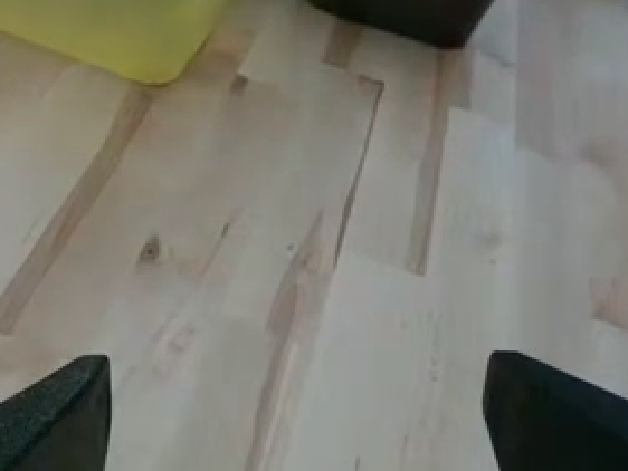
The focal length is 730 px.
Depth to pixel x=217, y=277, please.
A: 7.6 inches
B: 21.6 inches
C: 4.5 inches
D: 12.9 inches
D: 12.9 inches
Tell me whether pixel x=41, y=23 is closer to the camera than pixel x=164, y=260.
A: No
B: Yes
A: No
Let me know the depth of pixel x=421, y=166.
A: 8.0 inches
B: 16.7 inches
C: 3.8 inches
B: 16.7 inches
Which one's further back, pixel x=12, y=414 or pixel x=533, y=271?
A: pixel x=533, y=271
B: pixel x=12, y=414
A: pixel x=533, y=271
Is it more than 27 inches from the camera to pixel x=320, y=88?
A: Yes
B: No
B: No
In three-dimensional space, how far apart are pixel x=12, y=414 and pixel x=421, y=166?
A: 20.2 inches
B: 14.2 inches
B: 14.2 inches
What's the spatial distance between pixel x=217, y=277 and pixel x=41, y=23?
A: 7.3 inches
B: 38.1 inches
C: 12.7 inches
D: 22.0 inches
A: 7.3 inches
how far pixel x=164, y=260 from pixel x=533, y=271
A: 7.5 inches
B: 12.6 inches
A: 7.5 inches
